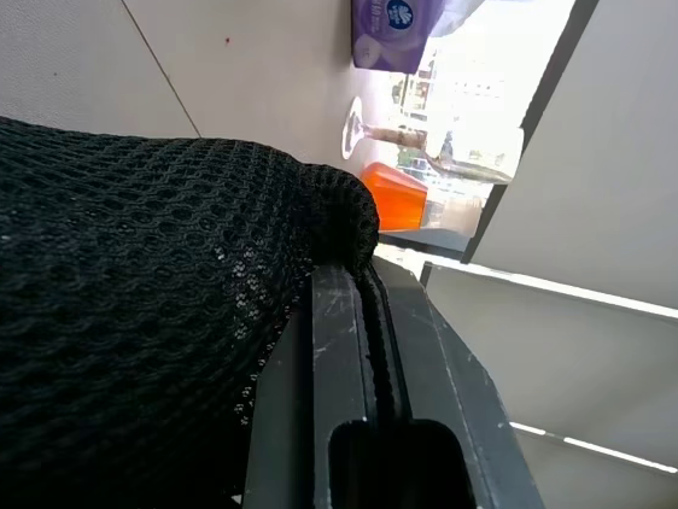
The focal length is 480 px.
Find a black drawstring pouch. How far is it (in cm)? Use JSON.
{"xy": [107, 320], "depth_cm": 6.0}
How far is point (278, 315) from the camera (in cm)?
7.8
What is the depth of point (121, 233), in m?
0.067
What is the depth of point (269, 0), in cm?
23.7
